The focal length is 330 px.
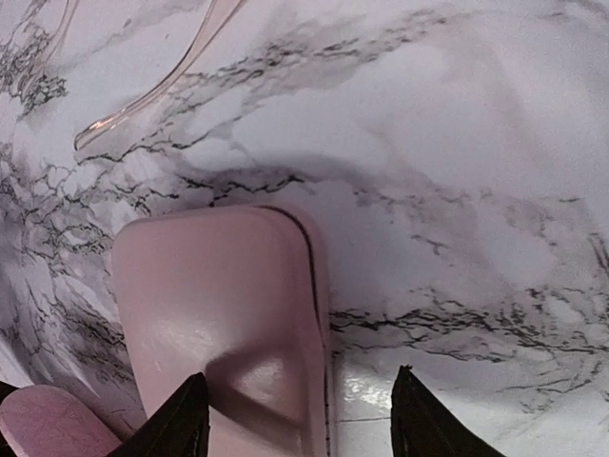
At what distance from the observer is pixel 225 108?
116 mm

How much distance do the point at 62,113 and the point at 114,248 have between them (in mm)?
110

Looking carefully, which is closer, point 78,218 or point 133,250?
point 133,250

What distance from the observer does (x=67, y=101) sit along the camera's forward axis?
0.15 metres

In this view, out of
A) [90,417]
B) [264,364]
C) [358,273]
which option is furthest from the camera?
[90,417]

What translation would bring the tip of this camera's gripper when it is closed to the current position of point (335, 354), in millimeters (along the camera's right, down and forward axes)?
(13, -6, 18)

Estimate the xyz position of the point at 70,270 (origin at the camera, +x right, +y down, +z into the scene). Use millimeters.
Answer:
(-127, 25, 154)

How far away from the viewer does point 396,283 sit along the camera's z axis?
0.10 metres

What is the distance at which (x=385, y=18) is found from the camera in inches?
3.76

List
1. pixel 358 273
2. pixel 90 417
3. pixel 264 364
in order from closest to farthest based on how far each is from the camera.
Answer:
pixel 264 364 → pixel 358 273 → pixel 90 417

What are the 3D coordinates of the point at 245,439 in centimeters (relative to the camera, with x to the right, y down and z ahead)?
(-1.7, 7.2, 9.4)

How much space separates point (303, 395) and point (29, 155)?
0.709ft

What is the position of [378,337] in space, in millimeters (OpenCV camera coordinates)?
(28, 38, 106)

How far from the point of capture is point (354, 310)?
4.26 inches

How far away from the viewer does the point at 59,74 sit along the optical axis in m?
0.15

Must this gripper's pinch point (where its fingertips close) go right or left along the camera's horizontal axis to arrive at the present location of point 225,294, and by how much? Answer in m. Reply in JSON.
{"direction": "left", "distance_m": 0.021}

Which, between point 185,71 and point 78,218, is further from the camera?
point 78,218

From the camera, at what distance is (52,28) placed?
0.15 meters

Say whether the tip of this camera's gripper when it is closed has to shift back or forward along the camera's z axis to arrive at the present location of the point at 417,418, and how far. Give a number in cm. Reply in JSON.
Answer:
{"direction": "back", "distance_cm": 2.2}

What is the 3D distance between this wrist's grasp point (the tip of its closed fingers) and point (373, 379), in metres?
0.03

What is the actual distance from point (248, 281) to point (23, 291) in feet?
0.70

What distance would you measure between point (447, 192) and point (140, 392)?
0.430 ft

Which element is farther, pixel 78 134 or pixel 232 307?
pixel 78 134

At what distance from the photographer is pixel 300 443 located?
8.9cm

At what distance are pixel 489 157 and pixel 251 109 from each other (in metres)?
0.08

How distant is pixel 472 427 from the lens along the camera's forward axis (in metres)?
0.10
